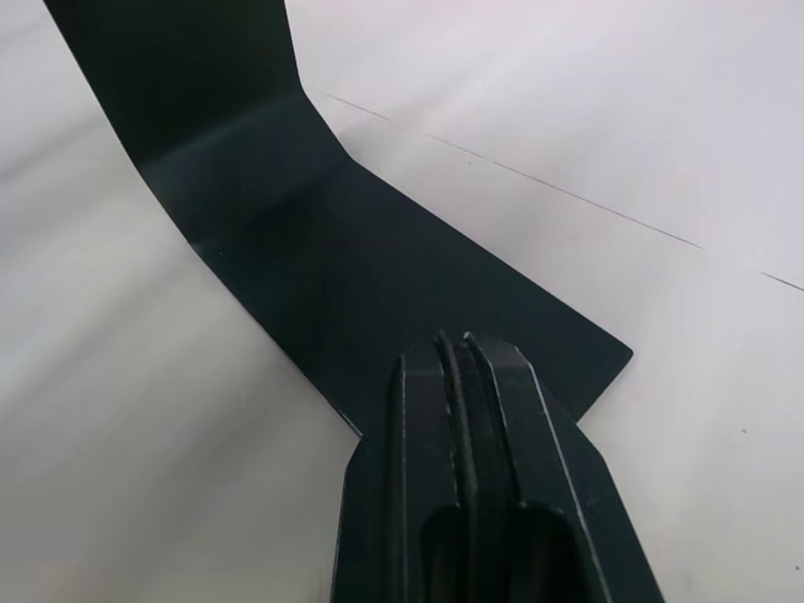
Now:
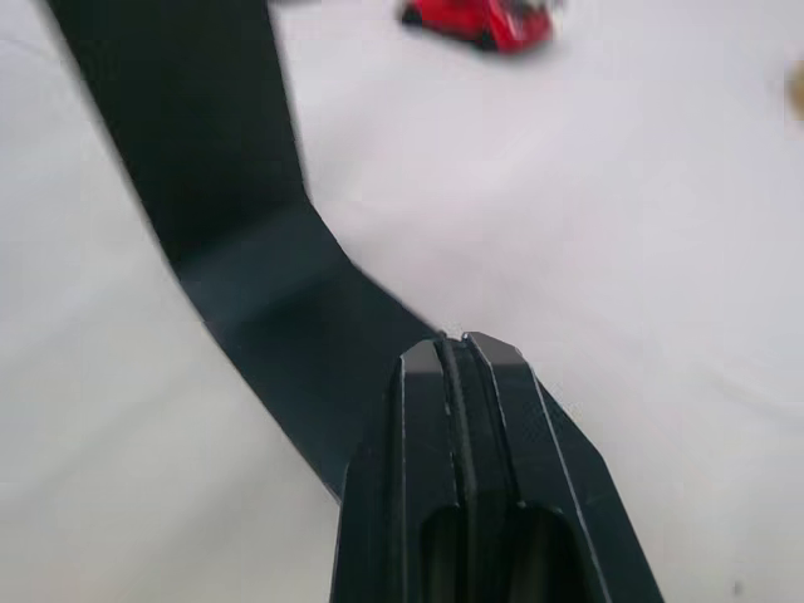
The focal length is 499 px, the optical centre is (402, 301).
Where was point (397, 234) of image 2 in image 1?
[406, 128]
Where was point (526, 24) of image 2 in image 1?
out of view
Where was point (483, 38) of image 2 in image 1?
out of view
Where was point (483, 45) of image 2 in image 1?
out of view
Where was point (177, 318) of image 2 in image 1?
[161, 214]
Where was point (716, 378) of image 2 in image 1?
[763, 272]
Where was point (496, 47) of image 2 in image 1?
out of view
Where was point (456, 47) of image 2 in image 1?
out of view
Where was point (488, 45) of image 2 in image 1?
out of view
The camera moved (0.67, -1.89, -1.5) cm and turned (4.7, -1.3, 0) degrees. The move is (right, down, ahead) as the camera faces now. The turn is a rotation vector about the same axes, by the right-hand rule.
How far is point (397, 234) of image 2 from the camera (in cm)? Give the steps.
Same point in image 1: (406, 128)
Lens distortion: small
Corrected for the turn = (406, 128) rotated by (-4.7, 1.3, 0) degrees = (417, 173)
Disparity in y = 173 - 234 = -61 px
Pixels from centre = 173 - 301 = -128 px
Depth = (focal length * move down - pixels from centre * move ahead) / disparity = (499 * (-1.89) - (-128) * (-1.5)) / (-61) = (-943.11 - 192) / (-61) = -1135.11 / (-61) = 18.6 cm
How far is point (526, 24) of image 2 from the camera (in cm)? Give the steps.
Same point in image 1: out of view, so can't triangulate
Depth by eye: about 27.7 cm
